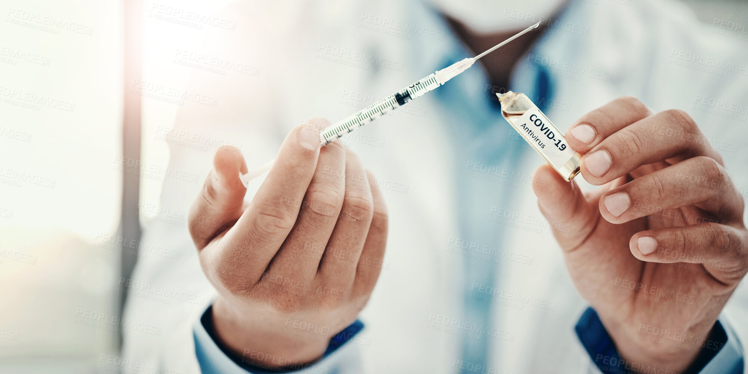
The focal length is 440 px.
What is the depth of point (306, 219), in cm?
18.9
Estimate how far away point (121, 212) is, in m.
0.24
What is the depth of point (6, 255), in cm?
23.4
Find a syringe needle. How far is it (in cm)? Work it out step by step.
Position in the image: (389, 103)
Opposite edges: (241, 182), (537, 24)
Size in the image = √((537 − 241)² + (182 − 24)²) = 336 px
Actual size ≈ 14.5 cm
Depth = focal length × actual size / size in the image = 440 × 14.5 / 336 = 19.0 cm
